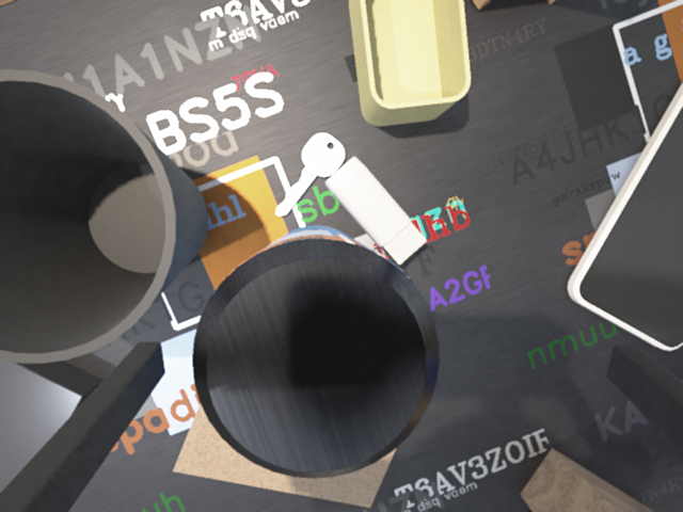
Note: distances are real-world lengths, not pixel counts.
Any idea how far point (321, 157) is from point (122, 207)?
10cm
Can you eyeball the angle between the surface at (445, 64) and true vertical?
0 degrees
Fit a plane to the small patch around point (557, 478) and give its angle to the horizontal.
90 degrees
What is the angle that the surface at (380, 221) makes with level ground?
0 degrees
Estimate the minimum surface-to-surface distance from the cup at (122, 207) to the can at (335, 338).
2cm
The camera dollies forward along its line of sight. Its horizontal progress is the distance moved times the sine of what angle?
7 degrees
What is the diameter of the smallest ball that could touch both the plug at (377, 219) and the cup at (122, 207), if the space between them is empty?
6cm
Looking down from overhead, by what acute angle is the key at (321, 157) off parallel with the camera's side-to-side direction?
52 degrees
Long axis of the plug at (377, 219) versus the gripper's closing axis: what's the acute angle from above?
48 degrees
